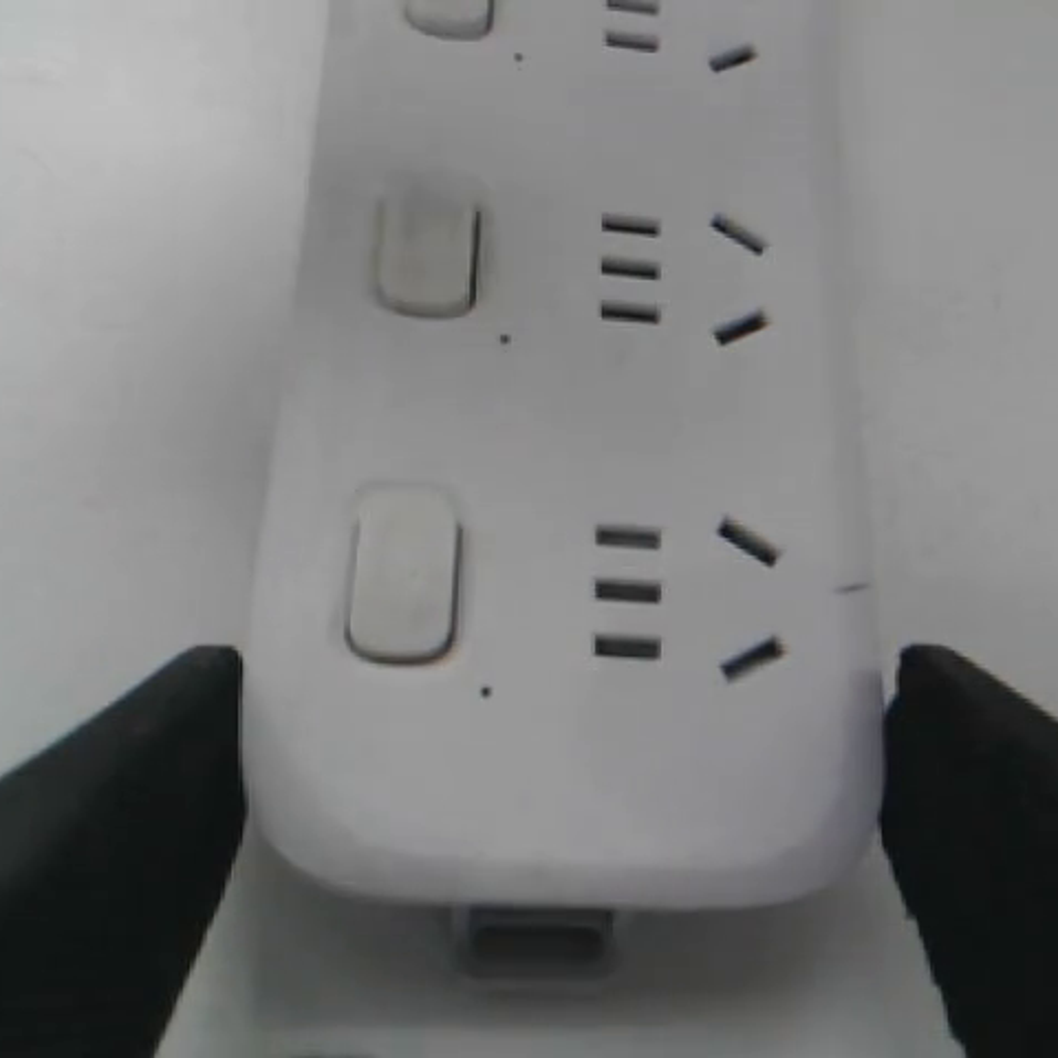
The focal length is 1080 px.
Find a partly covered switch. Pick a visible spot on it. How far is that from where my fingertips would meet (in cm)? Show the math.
Where the fingertips would meet: pixel (577, 769), depth ~ 12.0 cm
Partly covered switch: pixel (426, 252), depth ~ 12.8 cm
Forward = object depth - fingertip depth = 12.8 - 12.0 = 0.8 cm
Right of the fingertips ~ -1.8 cm
Down from the fingertips ~ -5.9 cm
Straight-line distance = sqrt(forward**2 + right**2 + down**2) = sqrt(0.8**2 + (-1.8)**2 + (-5.9)**2) = 6.2 cm
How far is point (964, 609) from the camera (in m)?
0.158
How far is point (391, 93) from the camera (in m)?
0.135
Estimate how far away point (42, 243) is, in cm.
15.8
